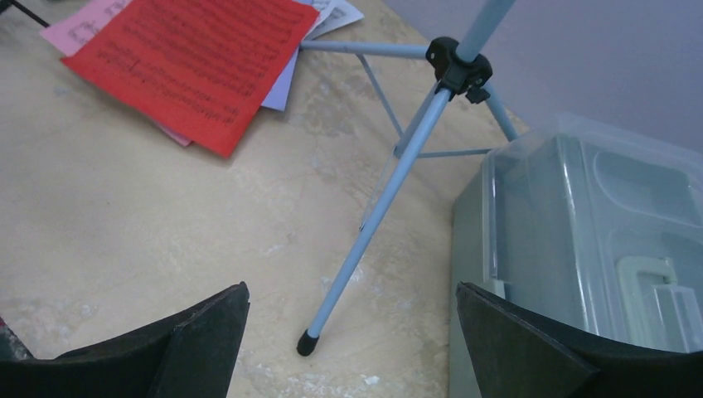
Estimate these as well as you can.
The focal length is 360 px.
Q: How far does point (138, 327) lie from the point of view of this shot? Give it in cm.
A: 36.7 cm.
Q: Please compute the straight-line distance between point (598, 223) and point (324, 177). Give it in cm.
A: 31.8 cm.
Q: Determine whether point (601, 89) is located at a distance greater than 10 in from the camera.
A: Yes.
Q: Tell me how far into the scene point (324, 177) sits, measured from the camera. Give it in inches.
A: 19.4 in.
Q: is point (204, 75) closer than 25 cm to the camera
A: No.
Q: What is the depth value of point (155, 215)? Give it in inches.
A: 16.4 in.
